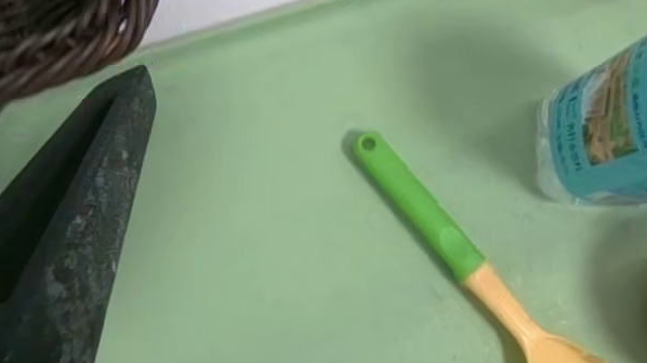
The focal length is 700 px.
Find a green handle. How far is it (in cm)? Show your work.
Location: (381, 160)
Edge pixels: (360, 136), (473, 271)
Size in pixels = √((473 − 360)² + (271 − 136)²) = 176 px
True size ≈ 7.6 cm
Depth = focal length × true size ÷ size in pixels = 700 × 7.6 ÷ 176 = 30.2 cm
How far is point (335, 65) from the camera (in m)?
0.325
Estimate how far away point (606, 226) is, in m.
0.327
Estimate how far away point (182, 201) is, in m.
0.299
